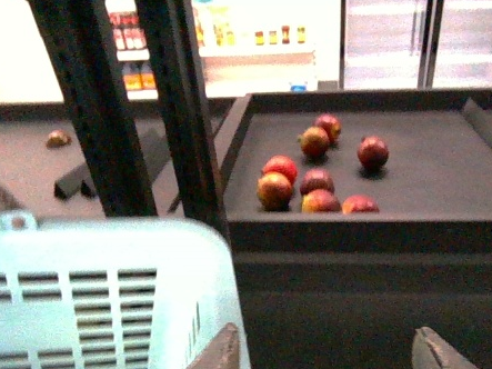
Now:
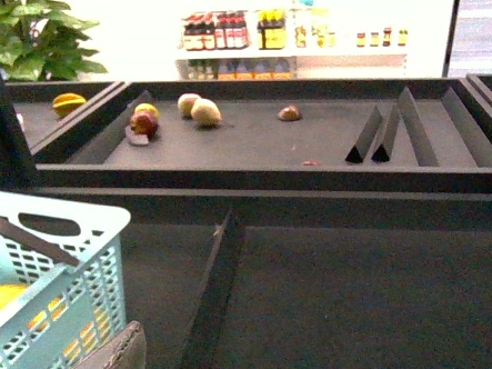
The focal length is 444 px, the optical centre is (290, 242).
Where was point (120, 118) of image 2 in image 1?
hidden
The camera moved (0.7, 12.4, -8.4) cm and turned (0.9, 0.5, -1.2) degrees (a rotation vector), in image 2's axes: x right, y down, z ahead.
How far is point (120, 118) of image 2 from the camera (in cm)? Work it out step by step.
In image 1: hidden, so can't triangulate
Depth by eye ≈ 131.1 cm
